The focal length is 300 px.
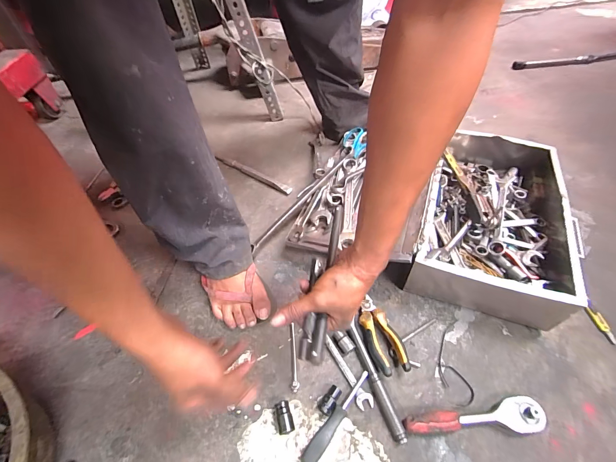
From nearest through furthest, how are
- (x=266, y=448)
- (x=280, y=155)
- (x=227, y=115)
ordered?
(x=266, y=448)
(x=280, y=155)
(x=227, y=115)

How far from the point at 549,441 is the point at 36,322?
2.778 ft

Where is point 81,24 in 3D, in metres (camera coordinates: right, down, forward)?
(-0.183, -0.166, 0.242)

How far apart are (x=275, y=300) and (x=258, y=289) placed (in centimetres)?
4.7

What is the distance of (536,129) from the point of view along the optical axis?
930mm

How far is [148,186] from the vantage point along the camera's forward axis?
37.0 centimetres

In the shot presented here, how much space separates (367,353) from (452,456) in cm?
17.4

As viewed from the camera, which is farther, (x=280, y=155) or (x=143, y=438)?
(x=280, y=155)

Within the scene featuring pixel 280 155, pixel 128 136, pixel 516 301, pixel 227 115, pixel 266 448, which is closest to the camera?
pixel 128 136

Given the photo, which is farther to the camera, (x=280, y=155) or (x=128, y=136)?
(x=280, y=155)

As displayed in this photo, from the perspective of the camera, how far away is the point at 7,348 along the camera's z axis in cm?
51.2

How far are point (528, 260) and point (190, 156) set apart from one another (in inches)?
23.23

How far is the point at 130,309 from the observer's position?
27.4 centimetres

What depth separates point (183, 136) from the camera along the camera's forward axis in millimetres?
358

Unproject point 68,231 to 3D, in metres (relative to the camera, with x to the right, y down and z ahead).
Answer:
(-0.188, 0.001, 0.236)

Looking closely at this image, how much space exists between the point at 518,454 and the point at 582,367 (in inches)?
7.98

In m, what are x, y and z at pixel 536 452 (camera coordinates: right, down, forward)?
(0.331, 0.320, 0.433)

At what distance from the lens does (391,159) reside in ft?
0.931

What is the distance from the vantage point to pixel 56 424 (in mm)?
445

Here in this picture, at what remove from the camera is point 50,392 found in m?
0.471

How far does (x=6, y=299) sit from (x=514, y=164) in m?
1.135

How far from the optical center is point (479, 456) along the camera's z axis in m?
0.426

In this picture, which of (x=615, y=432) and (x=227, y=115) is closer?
(x=615, y=432)
